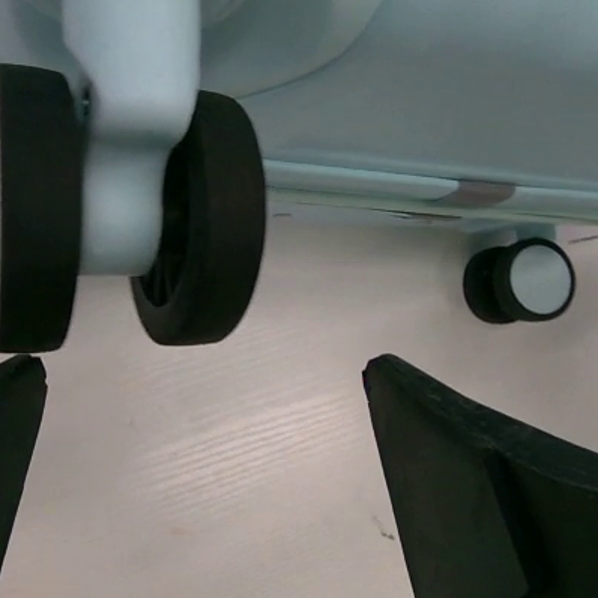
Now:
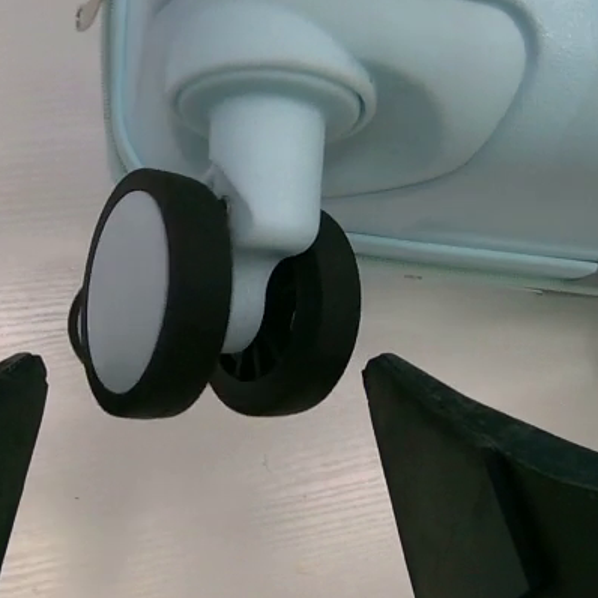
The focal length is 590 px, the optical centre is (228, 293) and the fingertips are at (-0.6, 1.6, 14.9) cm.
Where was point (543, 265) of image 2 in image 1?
[410, 185]
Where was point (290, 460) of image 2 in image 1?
[158, 418]
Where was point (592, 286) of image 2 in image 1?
[451, 206]
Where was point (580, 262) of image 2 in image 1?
[443, 180]
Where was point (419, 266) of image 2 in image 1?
[295, 193]
